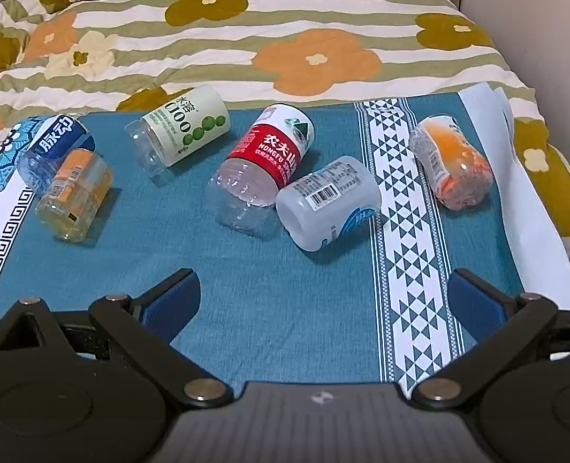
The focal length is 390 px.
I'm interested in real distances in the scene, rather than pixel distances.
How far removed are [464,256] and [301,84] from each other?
589 mm

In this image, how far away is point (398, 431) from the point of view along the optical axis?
0.051 m

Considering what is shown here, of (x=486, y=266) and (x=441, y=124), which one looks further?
(x=441, y=124)

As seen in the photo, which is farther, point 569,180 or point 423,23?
point 423,23

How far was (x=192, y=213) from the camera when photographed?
1.281 feet

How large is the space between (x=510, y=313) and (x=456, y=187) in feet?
0.892

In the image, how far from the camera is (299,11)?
97.6cm

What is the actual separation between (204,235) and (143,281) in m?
0.074

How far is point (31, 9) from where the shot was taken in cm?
115.5

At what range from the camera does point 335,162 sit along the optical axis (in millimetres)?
339

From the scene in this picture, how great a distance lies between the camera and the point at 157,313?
0.109 metres

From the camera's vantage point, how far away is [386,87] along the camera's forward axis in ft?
2.517

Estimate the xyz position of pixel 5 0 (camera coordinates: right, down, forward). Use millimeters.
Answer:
(-1231, -906, 1169)

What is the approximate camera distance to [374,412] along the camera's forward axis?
0.055 meters

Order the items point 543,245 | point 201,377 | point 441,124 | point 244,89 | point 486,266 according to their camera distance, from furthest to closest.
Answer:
point 244,89 → point 441,124 → point 486,266 → point 543,245 → point 201,377

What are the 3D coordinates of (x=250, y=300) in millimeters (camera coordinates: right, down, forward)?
(-29, 58, 334)

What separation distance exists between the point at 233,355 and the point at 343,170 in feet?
0.583

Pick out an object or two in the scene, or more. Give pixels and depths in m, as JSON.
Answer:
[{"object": "teal woven tablecloth", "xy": [294, 310], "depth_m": 0.325}, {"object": "floral striped quilt", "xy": [315, 27], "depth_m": 0.928}]
